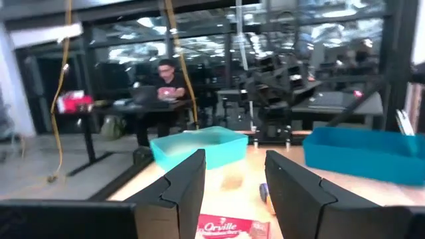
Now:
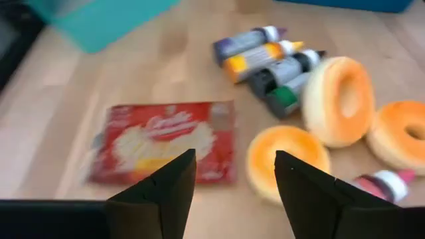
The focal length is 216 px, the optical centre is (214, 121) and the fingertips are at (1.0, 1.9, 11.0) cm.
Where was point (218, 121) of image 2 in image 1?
[257, 233]
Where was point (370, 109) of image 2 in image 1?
out of view
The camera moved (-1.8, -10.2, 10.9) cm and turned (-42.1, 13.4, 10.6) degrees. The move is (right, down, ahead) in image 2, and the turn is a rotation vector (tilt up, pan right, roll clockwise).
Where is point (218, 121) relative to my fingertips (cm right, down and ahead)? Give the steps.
In image 1: (257, 233)
Lens distortion: small
Corrected for the turn = (257, 233) rotated by (42.1, -13.4, -10.6) degrees = (206, 60)
Disparity in y = 60 − 121 = -61 px
Pixels from centre = 60 − 121 = -61 px
Depth = (focal length × move down − pixels from centre × move ahead) ÷ disparity = (216 × (-10.2) − (-61) × 10.9) ÷ (-61) = (-2203.2 − (-664.9)) ÷ (-61) = -1538.3 ÷ (-61) = 25.2 cm
Right of the camera = (x − centre x) × depth ÷ focal length = (218 − 214) × 25.2 ÷ 216 = 0.5 cm
Down from the camera = (y − centre y) × depth ÷ focal length = (121 − 121) × 25.2 ÷ 216 = 0.0 cm
Offset = (right, down, depth) − fingertips = (0.5, 0.0, 25.2) − (1.0, 1.9, 11.0) = (-0.5, -1.9, 14.2) cm
Would closing now pinch that exact spot? no
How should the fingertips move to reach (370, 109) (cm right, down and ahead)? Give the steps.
In image 1: out of view, so can't triangulate
Depth ≈ 22.6 cm
Right of the camera ≈ 16.5 cm
Down from the camera ≈ -1.3 cm
Offset = (right, down, depth) − fingertips = (16.5, -1.3, 22.6) − (1.0, 1.9, 11.0) = (15.5, -3.2, 11.6) cm
Would closing now pinch that exact spot? no
